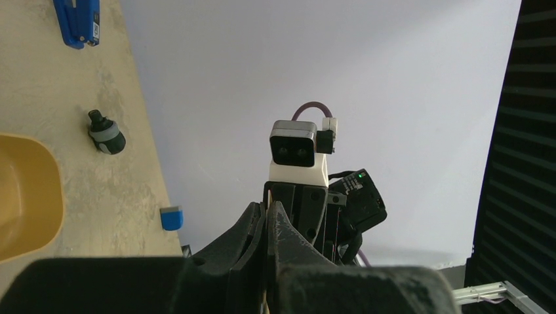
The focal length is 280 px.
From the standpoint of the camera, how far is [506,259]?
2377mm

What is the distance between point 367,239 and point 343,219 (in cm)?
61.8

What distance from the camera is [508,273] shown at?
2.38m

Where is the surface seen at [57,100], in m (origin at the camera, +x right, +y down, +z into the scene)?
(-0.282, -0.074, 0.349)

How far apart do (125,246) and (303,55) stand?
531 millimetres

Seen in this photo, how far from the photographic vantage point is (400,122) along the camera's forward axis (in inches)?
29.96

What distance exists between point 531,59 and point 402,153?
71.83 inches

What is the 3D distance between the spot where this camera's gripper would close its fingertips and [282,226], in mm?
45

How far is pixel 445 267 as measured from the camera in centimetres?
99.4

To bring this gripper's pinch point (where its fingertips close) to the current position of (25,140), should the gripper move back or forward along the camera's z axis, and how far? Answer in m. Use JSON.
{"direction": "forward", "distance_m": 0.098}

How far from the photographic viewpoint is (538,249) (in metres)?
2.07

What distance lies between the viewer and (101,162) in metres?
0.42

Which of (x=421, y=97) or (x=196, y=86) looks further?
(x=421, y=97)

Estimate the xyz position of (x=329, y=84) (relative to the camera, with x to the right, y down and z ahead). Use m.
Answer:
(0.115, -0.185, 0.688)

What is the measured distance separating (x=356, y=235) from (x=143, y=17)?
1.963ft

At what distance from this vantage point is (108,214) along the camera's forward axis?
0.42 metres

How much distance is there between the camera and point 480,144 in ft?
2.73

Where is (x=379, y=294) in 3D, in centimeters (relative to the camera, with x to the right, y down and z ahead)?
(1.1, 1.5, 3.0)

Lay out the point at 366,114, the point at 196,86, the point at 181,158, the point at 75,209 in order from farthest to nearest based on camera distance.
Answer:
the point at 366,114, the point at 181,158, the point at 196,86, the point at 75,209

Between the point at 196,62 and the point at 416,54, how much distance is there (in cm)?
53.6

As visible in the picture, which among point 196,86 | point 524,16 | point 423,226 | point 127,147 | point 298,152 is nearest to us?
point 298,152

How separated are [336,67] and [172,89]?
1.268 ft

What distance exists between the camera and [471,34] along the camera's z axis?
0.70 meters

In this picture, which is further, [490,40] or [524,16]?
[524,16]

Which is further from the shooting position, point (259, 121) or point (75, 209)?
point (259, 121)

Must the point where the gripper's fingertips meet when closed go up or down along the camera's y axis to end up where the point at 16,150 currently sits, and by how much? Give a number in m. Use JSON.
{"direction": "up", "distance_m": 0.034}

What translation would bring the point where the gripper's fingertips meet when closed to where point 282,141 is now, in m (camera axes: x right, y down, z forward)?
(0.008, -0.042, 0.113)
